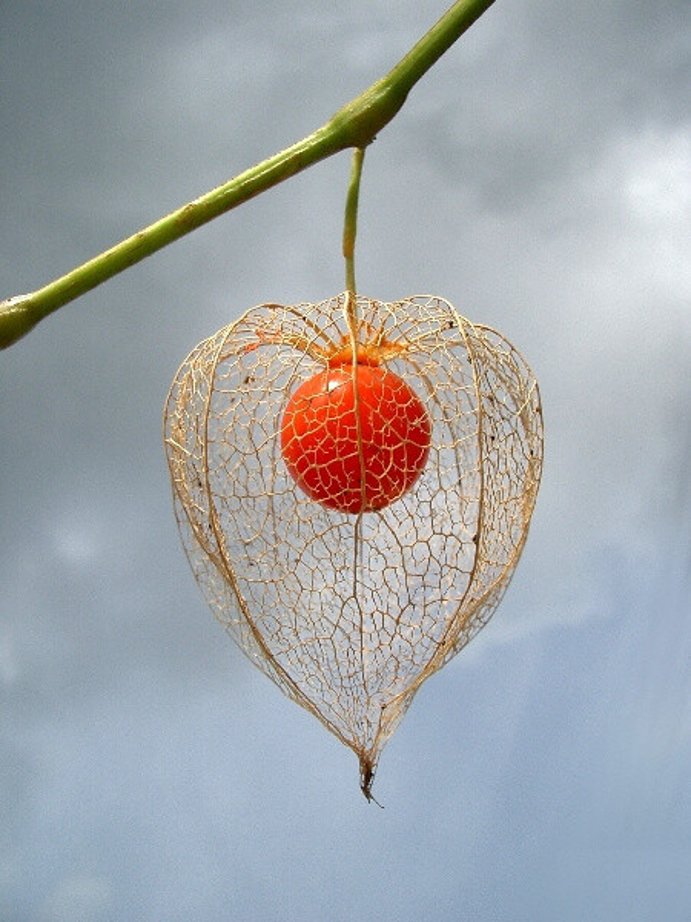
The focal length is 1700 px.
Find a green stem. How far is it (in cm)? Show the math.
Pixel: (352, 218)
Endpoints: (347, 289), (357, 148)
Size in the image = √((357 − 347)² + (289 − 148)²) = 141 px
Actual size ≈ 1.3 cm
Distance from the camera = focal length × actual size / size in the image = 1700 × 1.3 / 141 = 15.7 cm
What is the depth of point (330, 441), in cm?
15.8
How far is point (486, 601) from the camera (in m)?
0.163
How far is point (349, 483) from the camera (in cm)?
15.8
